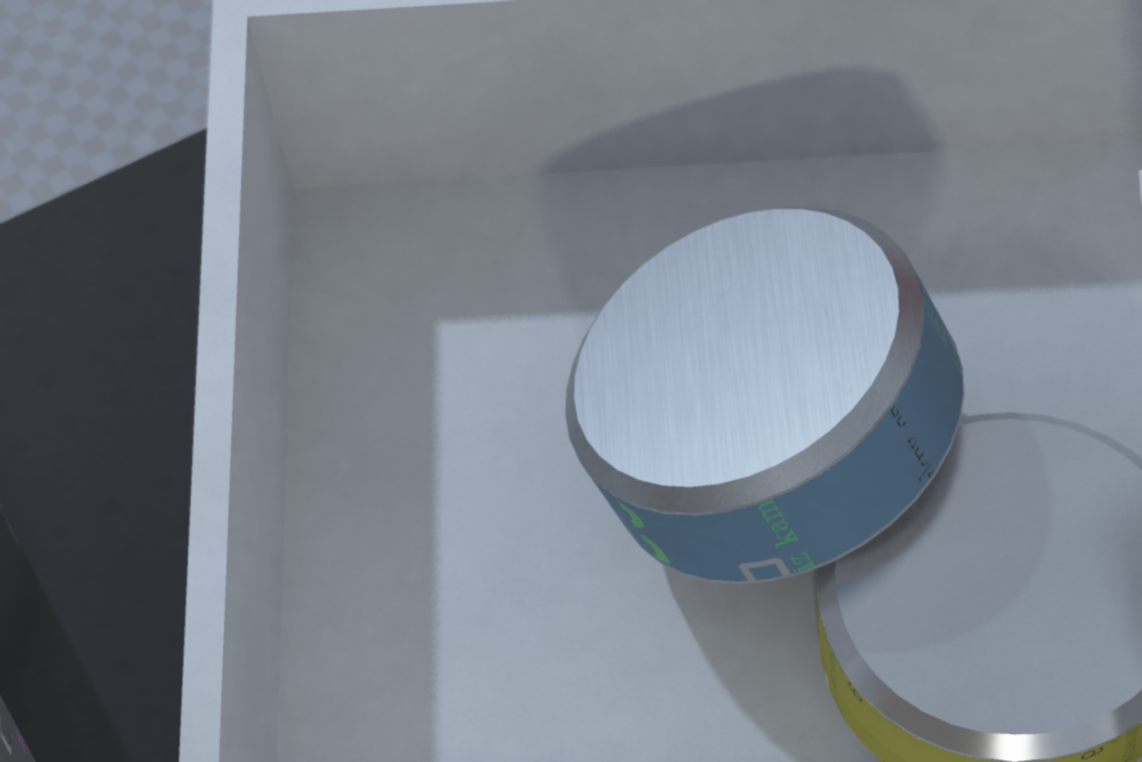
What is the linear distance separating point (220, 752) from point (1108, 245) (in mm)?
261

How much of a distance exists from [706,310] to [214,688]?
0.466 feet

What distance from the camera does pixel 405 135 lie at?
2.739 ft

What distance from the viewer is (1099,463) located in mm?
758

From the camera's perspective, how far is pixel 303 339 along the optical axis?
0.831 meters

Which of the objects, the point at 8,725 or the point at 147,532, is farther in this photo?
the point at 147,532

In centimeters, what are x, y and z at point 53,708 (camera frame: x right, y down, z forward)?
(-11.9, 7.5, 79.0)

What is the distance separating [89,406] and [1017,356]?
223 mm

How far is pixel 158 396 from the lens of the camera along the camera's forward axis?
0.830m

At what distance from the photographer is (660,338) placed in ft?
2.507

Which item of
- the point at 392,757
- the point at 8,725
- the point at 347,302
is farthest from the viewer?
the point at 347,302

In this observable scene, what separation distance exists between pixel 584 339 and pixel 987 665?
118mm

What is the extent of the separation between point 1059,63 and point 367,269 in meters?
0.175

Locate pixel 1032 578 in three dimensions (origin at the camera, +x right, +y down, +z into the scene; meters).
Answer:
(0.100, 0.043, 0.745)

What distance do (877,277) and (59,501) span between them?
0.208 meters

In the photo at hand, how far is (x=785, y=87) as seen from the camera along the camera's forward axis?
820 millimetres

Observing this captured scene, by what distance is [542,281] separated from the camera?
834mm

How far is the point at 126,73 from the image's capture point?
165.6cm

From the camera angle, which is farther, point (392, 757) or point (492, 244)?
point (492, 244)

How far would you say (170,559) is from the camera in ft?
2.649

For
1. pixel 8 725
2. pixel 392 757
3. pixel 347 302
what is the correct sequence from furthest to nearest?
pixel 347 302 → pixel 392 757 → pixel 8 725

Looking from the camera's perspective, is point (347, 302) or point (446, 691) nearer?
point (446, 691)

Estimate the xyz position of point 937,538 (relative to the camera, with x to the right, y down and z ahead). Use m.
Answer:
(0.080, 0.034, 0.752)
